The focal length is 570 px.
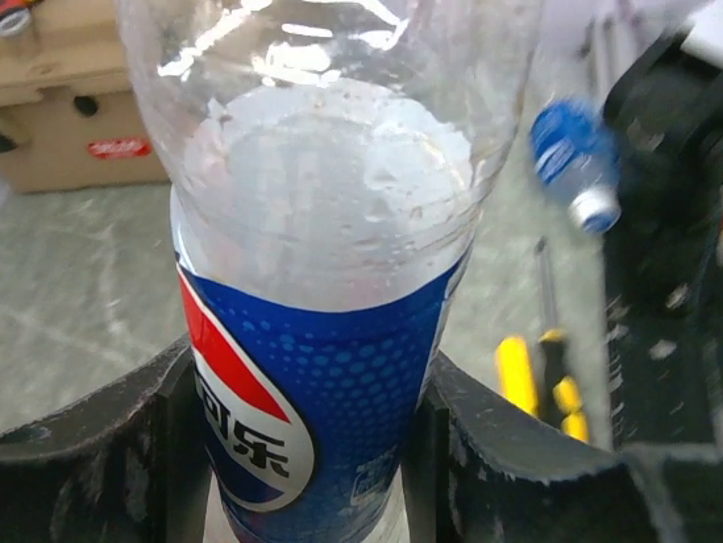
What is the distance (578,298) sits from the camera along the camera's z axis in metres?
0.452

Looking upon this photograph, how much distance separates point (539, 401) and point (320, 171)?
1.203ft

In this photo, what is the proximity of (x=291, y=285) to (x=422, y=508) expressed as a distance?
5.3cm

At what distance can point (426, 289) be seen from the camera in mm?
77

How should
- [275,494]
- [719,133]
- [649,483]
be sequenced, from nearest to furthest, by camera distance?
1. [649,483]
2. [275,494]
3. [719,133]

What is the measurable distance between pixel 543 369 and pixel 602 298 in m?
0.081

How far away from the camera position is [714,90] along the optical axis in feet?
1.151

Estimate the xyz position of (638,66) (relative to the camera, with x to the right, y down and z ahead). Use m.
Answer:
(0.184, -0.137, 0.384)

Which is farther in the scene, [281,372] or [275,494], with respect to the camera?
[275,494]

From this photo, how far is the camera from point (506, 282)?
47.4cm

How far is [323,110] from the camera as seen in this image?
0.221 ft

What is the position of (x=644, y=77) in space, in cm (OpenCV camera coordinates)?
(18.6, -12.8, 37.9)

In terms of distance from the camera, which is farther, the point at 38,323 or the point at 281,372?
the point at 38,323

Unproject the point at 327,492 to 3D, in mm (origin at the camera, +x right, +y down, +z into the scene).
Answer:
(-6, 40, 103)

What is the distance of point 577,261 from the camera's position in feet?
1.545

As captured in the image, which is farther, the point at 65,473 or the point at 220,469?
the point at 220,469

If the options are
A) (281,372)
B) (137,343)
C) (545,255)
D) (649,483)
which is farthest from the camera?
(137,343)

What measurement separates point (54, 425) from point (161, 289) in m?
0.500

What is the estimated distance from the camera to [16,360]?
54.3cm

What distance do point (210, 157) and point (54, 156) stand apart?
65.2 cm

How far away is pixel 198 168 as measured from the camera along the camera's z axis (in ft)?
0.229

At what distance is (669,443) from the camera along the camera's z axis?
37.3 centimetres

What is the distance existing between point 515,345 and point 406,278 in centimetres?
36.8
